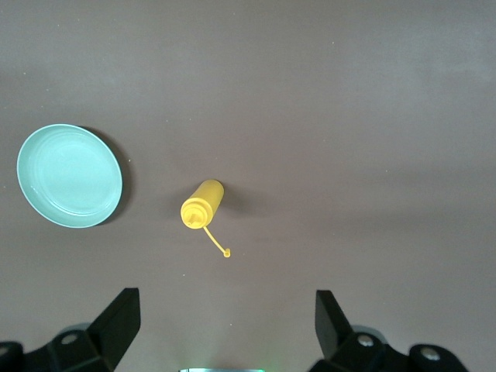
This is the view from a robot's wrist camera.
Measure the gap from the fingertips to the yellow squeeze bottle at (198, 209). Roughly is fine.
27 cm
